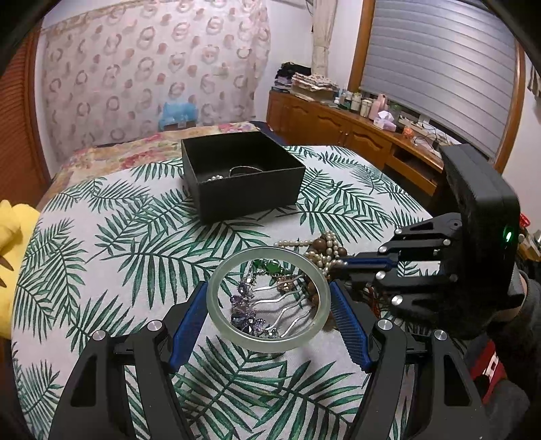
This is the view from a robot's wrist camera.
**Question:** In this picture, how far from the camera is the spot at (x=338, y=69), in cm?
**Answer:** 153.4 cm

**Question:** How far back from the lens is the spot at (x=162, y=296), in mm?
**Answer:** 158 mm

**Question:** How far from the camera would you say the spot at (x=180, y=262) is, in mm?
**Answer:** 185 mm

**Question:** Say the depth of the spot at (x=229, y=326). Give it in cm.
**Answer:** 9.9 cm

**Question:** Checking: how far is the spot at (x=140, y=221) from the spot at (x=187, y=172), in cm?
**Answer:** 8.4 cm

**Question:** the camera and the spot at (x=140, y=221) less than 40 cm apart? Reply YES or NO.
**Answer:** YES

